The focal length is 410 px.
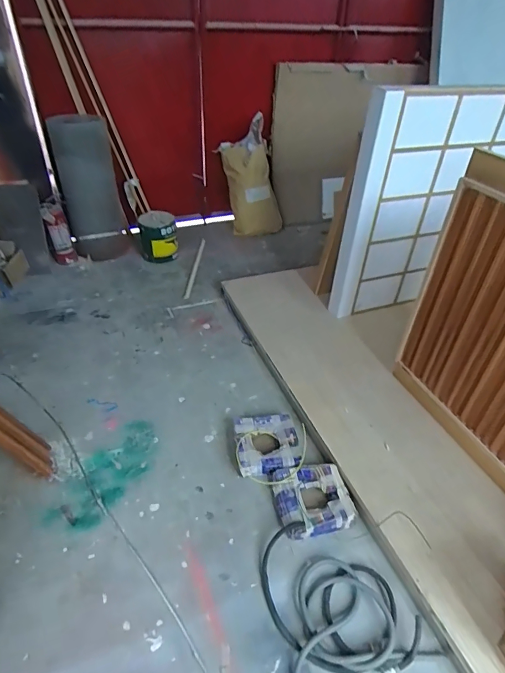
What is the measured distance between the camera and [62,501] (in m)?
1.600

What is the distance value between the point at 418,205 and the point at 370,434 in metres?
1.202

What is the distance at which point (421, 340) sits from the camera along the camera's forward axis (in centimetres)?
187.8

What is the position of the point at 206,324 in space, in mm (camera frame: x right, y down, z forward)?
(-266, -69, 2411)

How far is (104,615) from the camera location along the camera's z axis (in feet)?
4.241

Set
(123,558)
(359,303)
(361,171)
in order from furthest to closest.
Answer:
(359,303) → (361,171) → (123,558)

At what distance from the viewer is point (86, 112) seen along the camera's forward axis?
7.845ft

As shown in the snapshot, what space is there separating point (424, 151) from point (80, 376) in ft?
6.703

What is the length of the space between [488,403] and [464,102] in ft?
4.731

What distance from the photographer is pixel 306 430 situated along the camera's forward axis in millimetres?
1804

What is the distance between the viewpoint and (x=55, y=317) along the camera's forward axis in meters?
2.339

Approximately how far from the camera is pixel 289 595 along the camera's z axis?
4.447 feet

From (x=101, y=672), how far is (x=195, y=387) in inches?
45.34

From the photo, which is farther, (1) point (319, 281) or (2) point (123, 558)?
(1) point (319, 281)

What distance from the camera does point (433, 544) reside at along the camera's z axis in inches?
55.93

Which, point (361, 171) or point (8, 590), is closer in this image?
point (8, 590)

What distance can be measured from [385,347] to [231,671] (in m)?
1.550

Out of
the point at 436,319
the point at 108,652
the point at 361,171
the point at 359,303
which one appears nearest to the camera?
the point at 108,652

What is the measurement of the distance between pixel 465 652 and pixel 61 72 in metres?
2.800

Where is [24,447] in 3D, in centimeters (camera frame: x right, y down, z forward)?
(-89.2, 43.4, 162.0)

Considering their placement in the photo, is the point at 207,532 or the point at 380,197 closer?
the point at 207,532

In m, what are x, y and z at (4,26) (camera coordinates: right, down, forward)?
(-0.915, -1.144, 1.532)

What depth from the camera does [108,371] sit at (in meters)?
2.129
